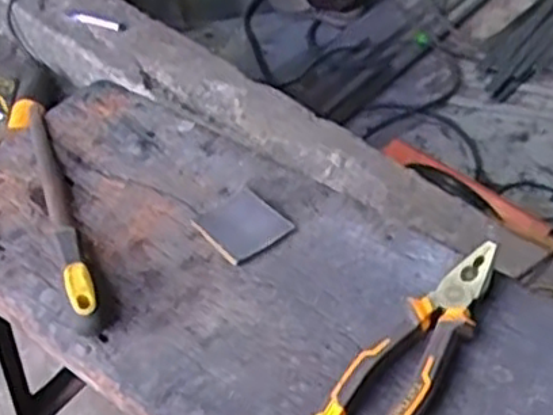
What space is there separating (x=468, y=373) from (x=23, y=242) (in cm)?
37.7

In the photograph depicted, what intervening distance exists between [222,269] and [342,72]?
127.6cm

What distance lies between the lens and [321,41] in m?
1.954

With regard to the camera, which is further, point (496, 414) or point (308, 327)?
point (308, 327)

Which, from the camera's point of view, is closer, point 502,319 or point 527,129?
point 502,319

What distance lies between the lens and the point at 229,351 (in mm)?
595

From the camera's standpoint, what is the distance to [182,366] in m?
0.589

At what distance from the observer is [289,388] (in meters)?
0.569

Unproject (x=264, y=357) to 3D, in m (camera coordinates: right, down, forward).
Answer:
(-0.008, 0.107, 0.588)

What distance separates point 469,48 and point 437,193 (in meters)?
0.898

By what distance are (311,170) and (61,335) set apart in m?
0.608

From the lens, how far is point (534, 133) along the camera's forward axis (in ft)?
5.576

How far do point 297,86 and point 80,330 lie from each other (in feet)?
4.232

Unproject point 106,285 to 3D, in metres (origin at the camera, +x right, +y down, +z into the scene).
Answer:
(-0.133, 0.061, 0.642)

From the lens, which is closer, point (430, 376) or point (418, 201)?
point (430, 376)

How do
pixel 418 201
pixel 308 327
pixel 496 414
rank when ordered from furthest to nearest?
pixel 418 201
pixel 308 327
pixel 496 414

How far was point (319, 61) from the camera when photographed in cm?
190.6

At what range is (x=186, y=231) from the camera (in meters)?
0.677

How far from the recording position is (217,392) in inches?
22.54

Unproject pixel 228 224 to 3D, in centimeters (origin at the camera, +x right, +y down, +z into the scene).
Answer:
(-3.9, 1.4, 67.5)

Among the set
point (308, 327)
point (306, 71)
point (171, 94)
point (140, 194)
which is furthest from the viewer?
point (306, 71)

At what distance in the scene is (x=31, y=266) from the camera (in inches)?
26.57

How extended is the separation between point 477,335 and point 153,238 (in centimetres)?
26.9
